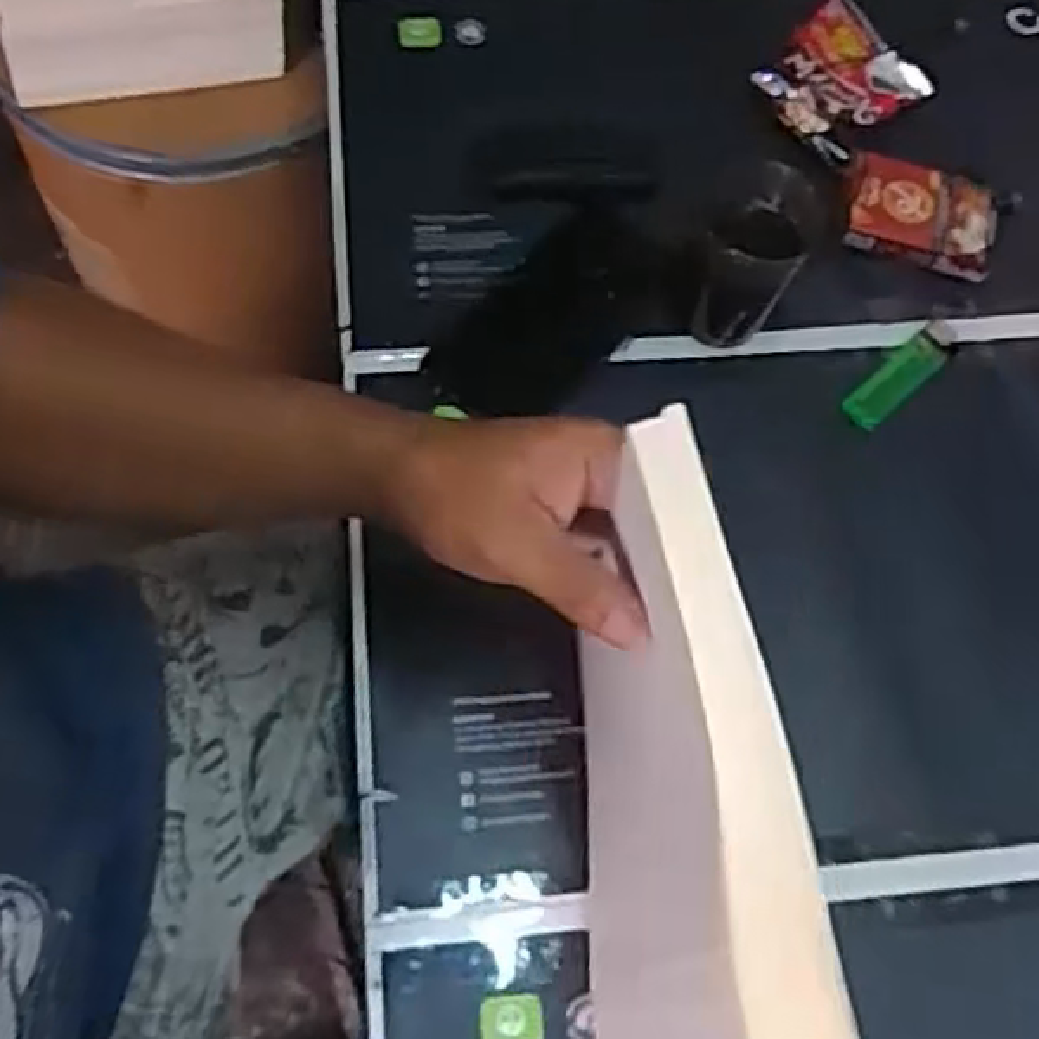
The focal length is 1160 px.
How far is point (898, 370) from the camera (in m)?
0.648
